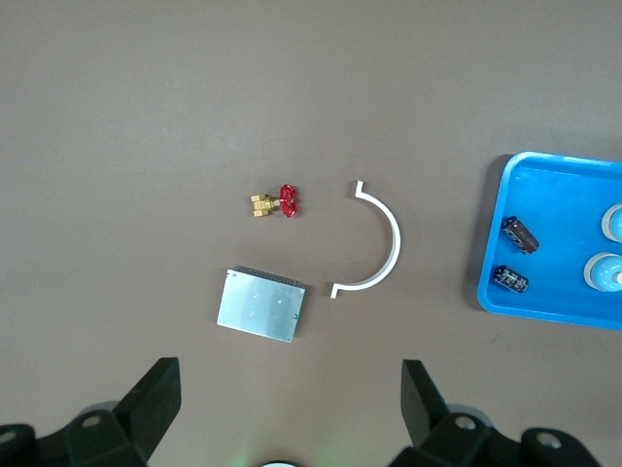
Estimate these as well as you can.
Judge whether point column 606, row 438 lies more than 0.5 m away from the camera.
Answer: Yes.
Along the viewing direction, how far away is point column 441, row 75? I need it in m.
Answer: 0.585
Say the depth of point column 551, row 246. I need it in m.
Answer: 0.623
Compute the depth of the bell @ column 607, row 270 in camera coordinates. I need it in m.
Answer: 0.592
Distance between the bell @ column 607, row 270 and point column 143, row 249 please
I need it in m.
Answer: 0.764
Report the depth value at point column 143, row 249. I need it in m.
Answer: 0.649
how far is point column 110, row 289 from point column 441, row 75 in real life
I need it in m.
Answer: 0.663
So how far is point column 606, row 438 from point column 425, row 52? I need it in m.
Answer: 0.751
